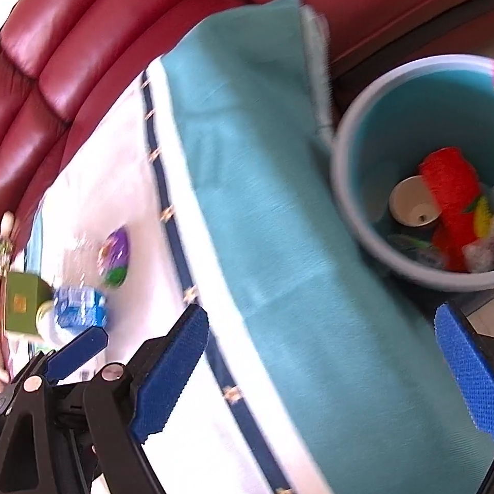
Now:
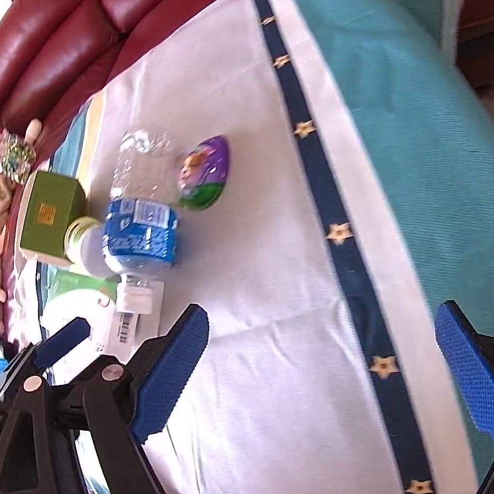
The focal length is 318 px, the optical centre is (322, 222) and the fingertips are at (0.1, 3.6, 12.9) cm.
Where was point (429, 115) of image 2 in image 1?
[244, 183]
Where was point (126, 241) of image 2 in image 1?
[67, 318]
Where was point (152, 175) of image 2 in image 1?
[78, 268]
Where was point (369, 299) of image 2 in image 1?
[212, 343]
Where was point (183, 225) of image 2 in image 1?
[109, 300]
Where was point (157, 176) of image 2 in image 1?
[83, 267]
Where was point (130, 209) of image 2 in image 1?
[66, 295]
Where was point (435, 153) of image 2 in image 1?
[248, 216]
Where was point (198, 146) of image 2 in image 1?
[107, 239]
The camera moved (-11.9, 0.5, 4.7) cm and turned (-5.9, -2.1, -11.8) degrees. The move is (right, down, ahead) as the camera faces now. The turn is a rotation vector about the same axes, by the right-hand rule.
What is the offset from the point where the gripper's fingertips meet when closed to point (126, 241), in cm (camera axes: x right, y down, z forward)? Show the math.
Match in image 1: (67, 318)
Lens distortion: too large to triangulate
Depth by eye ≈ 20.5 cm
Right of the camera ≈ -14.6 cm
Down from the camera ≈ 1.4 cm
Offset = (right, down, depth) − fingertips = (-14.6, 1.4, 20.5) − (0.1, 3.6, 12.9) = (-14.7, -2.2, 7.6) cm
Between the fingers? no
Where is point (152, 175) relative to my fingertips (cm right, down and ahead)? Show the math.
Match in image 1: (78, 268)
Lens distortion: too large to triangulate
Depth by eye ≈ 23.3 cm
Right of the camera ≈ -14.0 cm
Down from the camera ≈ -3.9 cm
Offset = (right, down, depth) − fingertips = (-14.0, -3.9, 23.3) − (0.1, 3.6, 12.9) = (-14.1, -7.5, 10.4) cm
Between the fingers? no
